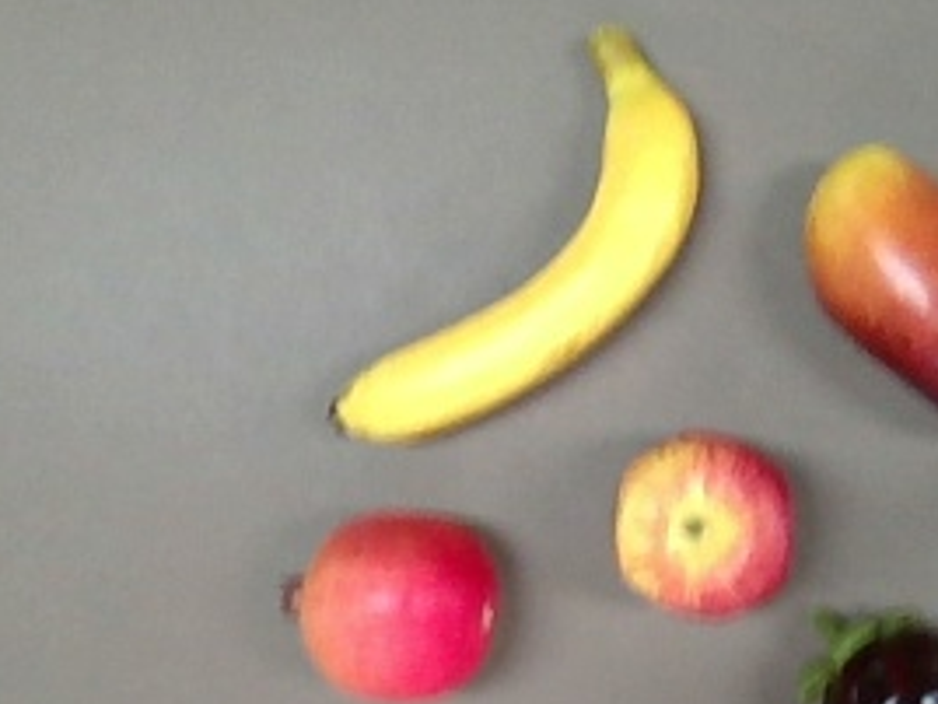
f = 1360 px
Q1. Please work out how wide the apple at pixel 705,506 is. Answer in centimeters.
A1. 6.3 centimeters

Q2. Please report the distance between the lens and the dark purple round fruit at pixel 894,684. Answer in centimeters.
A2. 50.1 centimeters

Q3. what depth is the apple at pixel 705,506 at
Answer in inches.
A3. 19.4 inches

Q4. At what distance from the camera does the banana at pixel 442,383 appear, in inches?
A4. 21.1 inches

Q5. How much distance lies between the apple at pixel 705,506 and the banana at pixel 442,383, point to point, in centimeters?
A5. 11.5 centimeters

